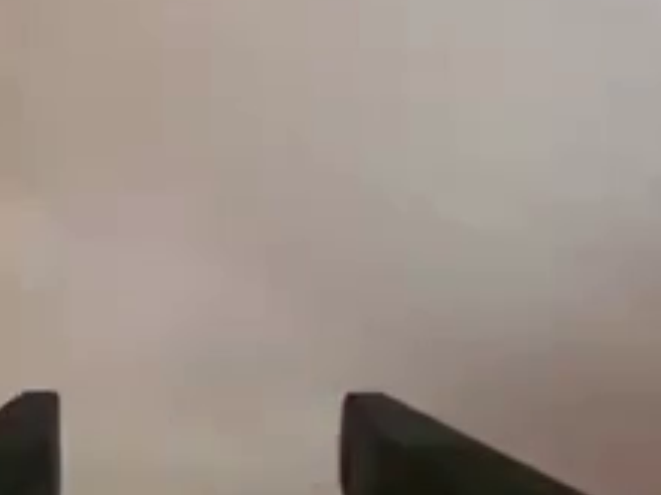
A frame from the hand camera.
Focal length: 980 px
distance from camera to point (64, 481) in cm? 24.7 cm
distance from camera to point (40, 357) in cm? 25.1 cm
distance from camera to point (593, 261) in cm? 21.7 cm
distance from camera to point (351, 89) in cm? 23.3 cm
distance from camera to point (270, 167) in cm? 23.8 cm
